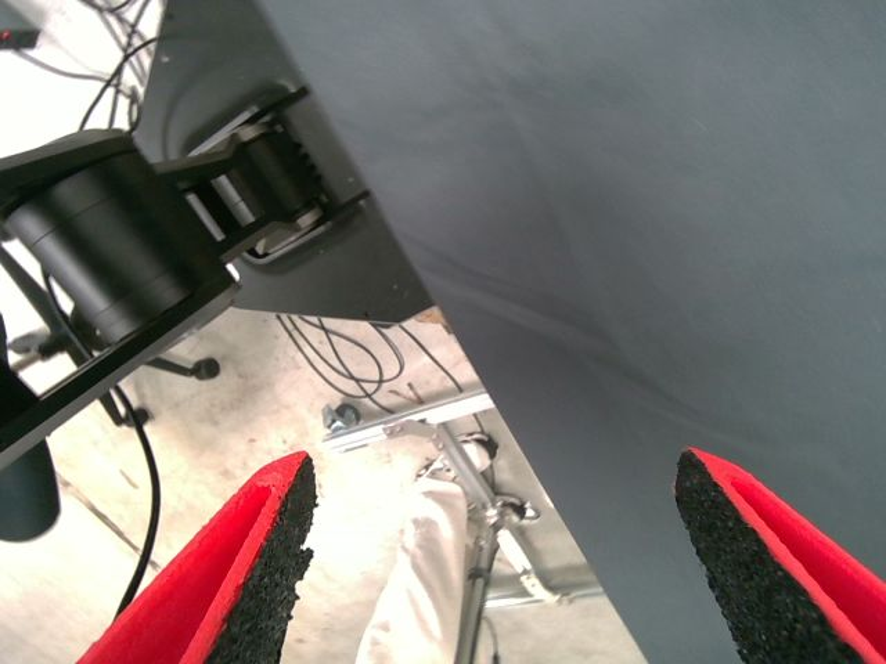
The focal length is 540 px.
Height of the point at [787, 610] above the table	162 mm
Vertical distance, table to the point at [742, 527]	151 mm
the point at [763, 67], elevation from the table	0 mm
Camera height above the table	211 mm
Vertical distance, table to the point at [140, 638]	185 mm
